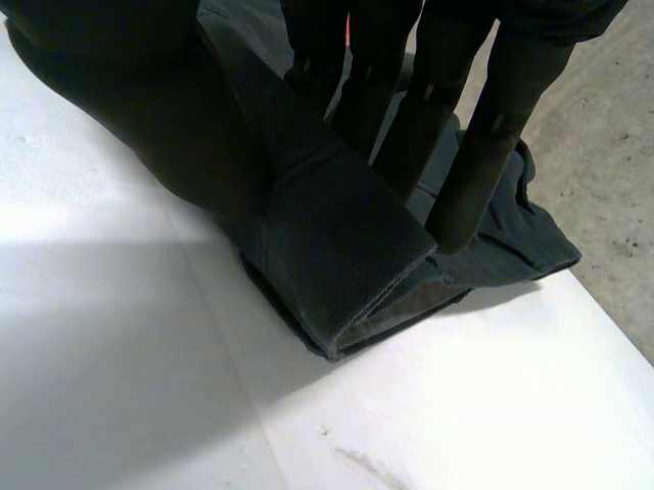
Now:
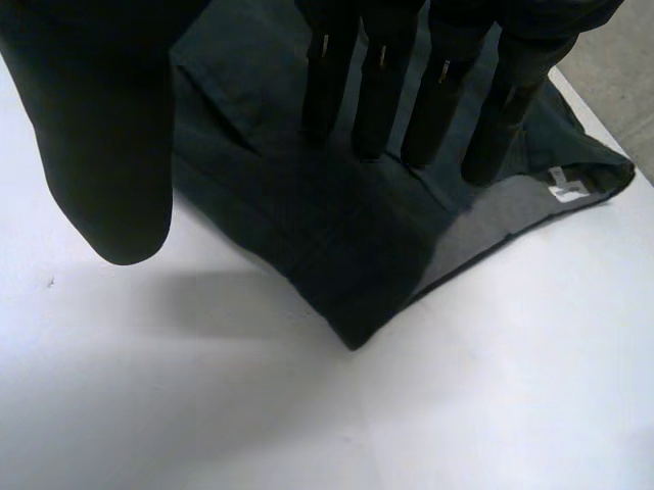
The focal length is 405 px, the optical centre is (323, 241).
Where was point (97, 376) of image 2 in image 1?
out of view
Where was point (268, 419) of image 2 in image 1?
out of view
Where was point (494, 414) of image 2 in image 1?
out of view
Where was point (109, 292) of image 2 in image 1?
out of view
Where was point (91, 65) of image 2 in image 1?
on the gripper
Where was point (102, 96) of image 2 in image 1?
on the gripper
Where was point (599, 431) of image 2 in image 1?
out of view
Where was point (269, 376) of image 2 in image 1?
out of view
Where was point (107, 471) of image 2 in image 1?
out of view
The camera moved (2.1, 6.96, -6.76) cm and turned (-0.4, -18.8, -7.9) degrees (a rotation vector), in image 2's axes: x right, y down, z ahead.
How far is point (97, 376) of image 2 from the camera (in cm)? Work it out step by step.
In image 1: out of view, so can't triangulate
Estimated depth ≈ 11.6 cm
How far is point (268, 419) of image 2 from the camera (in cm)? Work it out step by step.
In image 1: out of view, so can't triangulate
Estimated depth ≈ 13.2 cm
